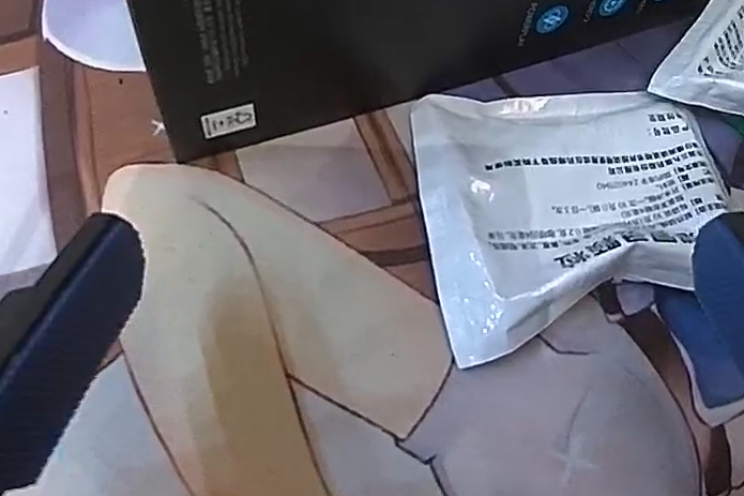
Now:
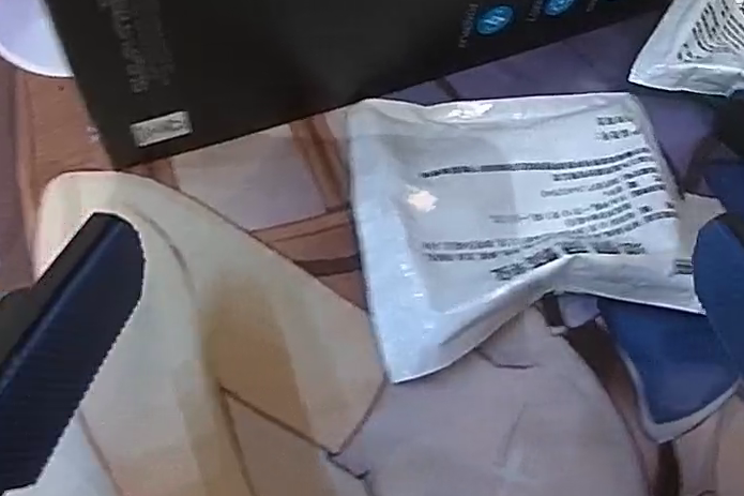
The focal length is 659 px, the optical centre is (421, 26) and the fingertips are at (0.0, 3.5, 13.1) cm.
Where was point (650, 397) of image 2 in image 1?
[702, 383]
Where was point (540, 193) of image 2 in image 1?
[597, 185]
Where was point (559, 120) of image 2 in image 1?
[613, 116]
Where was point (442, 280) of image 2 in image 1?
[507, 268]
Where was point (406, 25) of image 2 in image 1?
[466, 23]
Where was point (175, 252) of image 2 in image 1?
[241, 243]
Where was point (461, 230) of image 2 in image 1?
[524, 220]
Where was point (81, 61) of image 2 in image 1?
[153, 53]
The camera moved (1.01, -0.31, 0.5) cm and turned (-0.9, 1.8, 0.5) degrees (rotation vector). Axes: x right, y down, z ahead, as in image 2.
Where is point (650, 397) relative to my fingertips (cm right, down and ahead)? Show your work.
In image 1: (702, 383)
Lens distortion: too large to triangulate
Depth ≈ 12.1 cm
Right of the camera ≈ 5.0 cm
Down from the camera ≈ 8.1 cm
From the fingertips = (right, down, depth) - fingertips = (5.0, 8.1, 12.1) - (0.0, 3.5, 13.1) = (5.0, 4.6, -1.0) cm
Between the fingers? no
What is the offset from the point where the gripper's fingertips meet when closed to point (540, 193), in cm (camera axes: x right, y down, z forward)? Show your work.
In image 1: (597, 185)
Lens distortion: too large to triangulate
Depth ≈ 14.8 cm
Right of the camera ≈ 2.8 cm
Down from the camera ≈ 3.9 cm
From the fingertips = (right, down, depth) - fingertips = (2.8, 3.9, 14.8) - (0.0, 3.5, 13.1) = (2.8, 0.4, 1.7) cm
Between the fingers? no
